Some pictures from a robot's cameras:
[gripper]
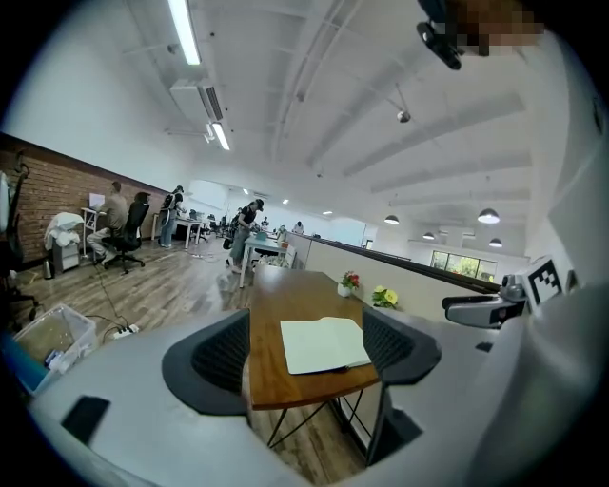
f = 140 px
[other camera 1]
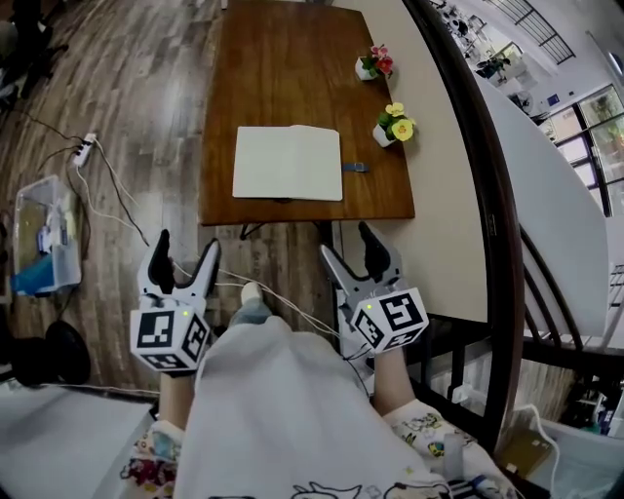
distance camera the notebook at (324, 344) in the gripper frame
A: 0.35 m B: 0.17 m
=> A
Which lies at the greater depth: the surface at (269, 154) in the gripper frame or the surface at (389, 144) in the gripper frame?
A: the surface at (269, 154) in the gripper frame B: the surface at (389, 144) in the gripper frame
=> A
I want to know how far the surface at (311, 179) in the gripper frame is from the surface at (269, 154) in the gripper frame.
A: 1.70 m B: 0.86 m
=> A
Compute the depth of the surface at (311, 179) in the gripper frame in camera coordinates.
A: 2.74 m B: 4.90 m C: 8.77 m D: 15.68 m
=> B
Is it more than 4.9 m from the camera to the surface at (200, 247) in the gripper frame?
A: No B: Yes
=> A
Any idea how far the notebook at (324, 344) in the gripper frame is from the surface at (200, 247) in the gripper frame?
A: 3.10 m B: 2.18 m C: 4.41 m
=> C
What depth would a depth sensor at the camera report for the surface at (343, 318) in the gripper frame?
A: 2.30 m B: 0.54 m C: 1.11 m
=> B
